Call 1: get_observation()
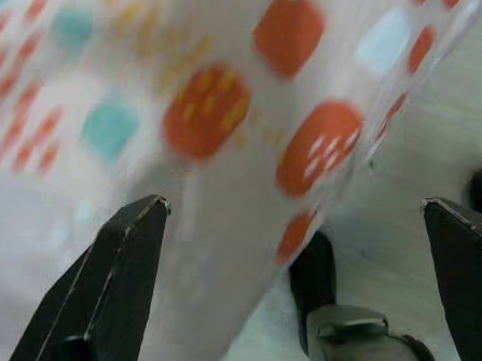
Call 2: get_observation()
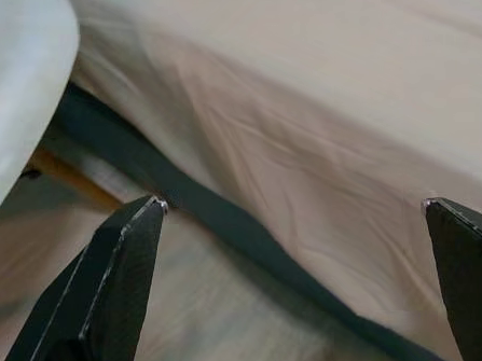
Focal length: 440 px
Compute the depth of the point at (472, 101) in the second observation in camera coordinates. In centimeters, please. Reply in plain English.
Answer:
It's roughly 29.4 cm from the lens.
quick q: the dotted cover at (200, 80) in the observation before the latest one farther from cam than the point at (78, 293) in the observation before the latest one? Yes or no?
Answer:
yes
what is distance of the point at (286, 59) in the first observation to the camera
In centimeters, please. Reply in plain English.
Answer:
That's 14.7 cm.
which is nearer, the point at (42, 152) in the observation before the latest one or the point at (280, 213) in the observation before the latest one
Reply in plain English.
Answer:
the point at (42, 152) in the observation before the latest one
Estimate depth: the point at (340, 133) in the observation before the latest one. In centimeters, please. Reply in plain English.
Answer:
17.0 cm from the camera.
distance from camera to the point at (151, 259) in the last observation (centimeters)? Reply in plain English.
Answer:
Around 10.4 cm.
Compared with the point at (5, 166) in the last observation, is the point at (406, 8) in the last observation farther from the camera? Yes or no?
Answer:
yes
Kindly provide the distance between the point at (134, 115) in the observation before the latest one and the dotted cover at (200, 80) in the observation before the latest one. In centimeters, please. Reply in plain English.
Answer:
That's roughly 2.3 cm.
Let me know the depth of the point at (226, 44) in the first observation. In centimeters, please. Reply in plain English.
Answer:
Somewhere near 13.8 cm.
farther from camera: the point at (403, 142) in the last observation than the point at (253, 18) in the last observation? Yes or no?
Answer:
no
